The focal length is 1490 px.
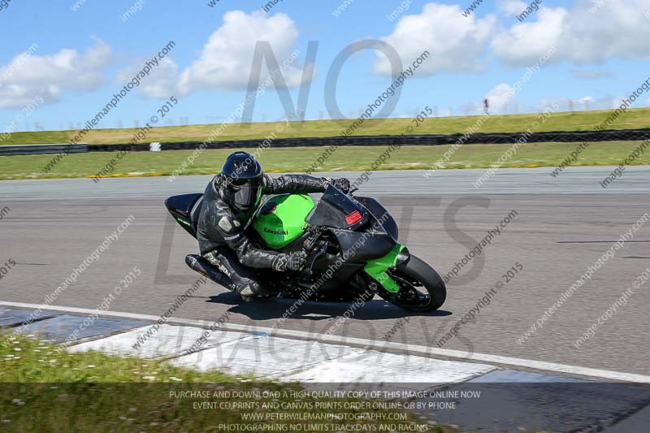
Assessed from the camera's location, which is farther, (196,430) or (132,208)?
(132,208)

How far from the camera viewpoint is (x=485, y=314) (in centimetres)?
1322

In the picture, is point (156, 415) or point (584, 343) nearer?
point (156, 415)

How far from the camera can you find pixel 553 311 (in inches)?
519

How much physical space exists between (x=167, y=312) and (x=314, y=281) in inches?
67.3

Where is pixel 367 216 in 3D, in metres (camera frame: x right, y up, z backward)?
(0.36, 0.00, -12.77)

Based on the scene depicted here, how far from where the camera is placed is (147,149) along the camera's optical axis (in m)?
72.2

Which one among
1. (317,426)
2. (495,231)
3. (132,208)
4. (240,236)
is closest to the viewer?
(317,426)

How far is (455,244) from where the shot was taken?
20484 millimetres

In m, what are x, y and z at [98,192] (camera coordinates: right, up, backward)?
(-6.12, 0.66, -40.41)

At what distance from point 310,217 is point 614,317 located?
8.96 feet

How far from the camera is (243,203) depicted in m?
13.3

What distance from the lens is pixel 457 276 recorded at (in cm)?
1655

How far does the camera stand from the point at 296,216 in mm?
13516

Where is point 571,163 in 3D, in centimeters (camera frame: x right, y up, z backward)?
(739, 158, -4475)

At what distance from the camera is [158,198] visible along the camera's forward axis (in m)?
35.6

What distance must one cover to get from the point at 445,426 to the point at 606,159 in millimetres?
40109

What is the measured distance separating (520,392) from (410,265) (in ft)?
12.1

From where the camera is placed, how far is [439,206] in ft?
93.7

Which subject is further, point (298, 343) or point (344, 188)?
point (344, 188)

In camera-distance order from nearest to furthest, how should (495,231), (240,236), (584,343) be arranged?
(584,343), (240,236), (495,231)

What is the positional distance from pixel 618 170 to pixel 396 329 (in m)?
26.1

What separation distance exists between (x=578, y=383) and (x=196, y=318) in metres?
5.29
